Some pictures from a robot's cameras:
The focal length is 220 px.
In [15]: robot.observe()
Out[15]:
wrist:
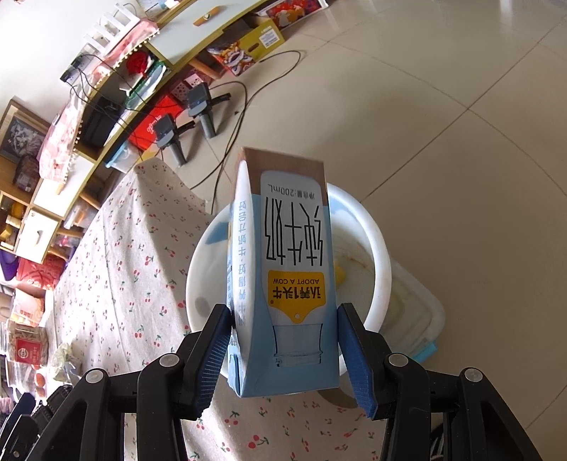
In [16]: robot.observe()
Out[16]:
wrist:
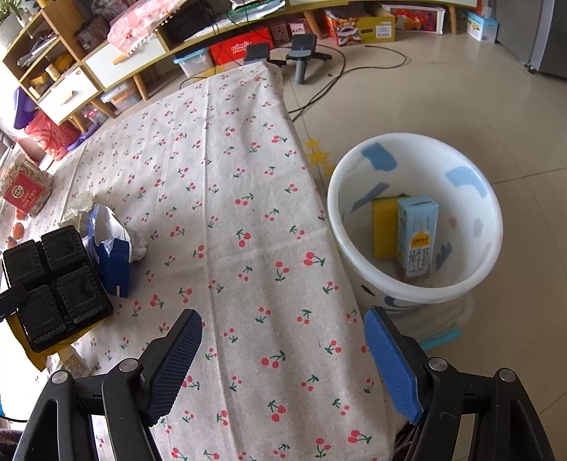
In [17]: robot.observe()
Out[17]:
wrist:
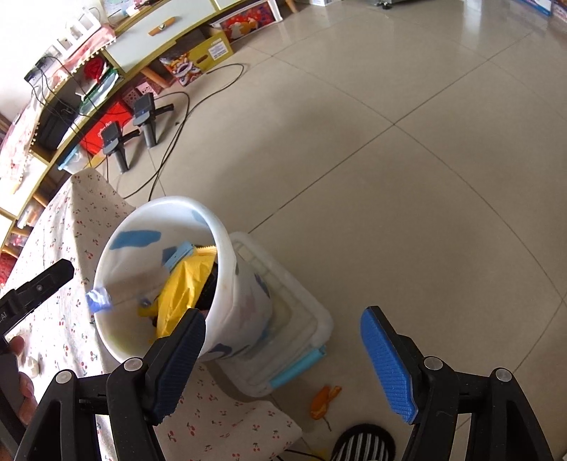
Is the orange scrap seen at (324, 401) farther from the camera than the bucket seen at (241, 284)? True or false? True
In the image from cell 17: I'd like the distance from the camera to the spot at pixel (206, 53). Looking through the camera, the spot at pixel (206, 53) is about 0.867 meters away.
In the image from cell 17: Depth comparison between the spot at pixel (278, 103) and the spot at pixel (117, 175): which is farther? Of the pair the spot at pixel (278, 103) and the spot at pixel (117, 175), the one farther out is the spot at pixel (117, 175).
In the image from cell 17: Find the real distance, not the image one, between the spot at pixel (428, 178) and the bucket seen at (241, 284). The spot at pixel (428, 178) and the bucket seen at (241, 284) sit about 0.503 meters from each other.
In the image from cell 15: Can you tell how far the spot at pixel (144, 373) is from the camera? Judging by eye, the spot at pixel (144, 373) is 0.063 meters from the camera.
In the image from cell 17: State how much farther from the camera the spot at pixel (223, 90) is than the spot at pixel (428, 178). The spot at pixel (223, 90) is farther from the camera than the spot at pixel (428, 178) by 0.336 meters.
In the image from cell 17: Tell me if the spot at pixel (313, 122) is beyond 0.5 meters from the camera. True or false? True
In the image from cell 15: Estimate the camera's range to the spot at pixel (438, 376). The distance from the camera to the spot at pixel (438, 376) comes out to 0.065 meters.
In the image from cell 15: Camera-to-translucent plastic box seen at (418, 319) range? The estimated depth of the translucent plastic box seen at (418, 319) from the camera is 0.301 meters.
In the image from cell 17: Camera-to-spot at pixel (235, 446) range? The camera sees the spot at pixel (235, 446) at a depth of 0.226 meters.
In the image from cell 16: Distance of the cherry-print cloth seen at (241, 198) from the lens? The distance from the camera to the cherry-print cloth seen at (241, 198) is 0.251 meters.
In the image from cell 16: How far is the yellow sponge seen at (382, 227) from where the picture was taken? In camera coordinates, the yellow sponge seen at (382, 227) has a depth of 0.341 meters.
